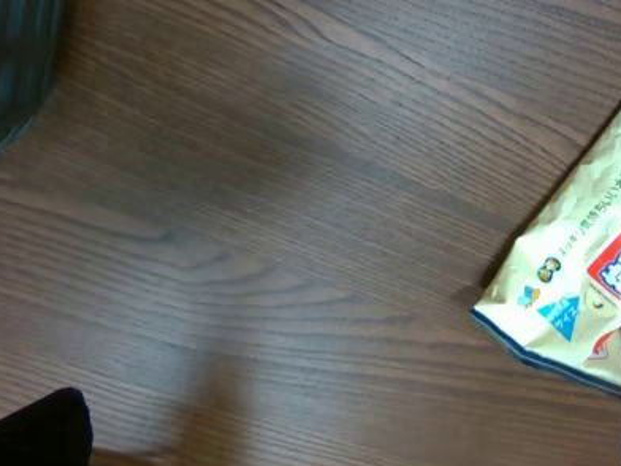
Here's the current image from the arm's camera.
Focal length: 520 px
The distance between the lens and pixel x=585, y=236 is 33.0 cm.
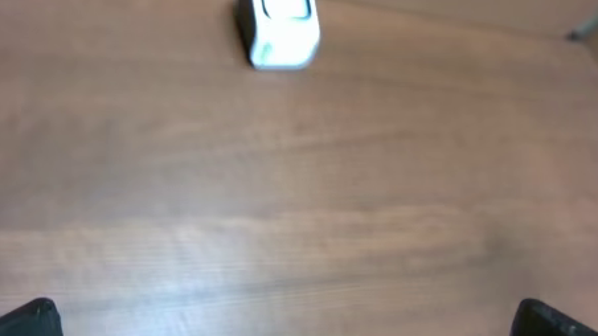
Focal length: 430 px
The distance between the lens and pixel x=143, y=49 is 51.9 cm.
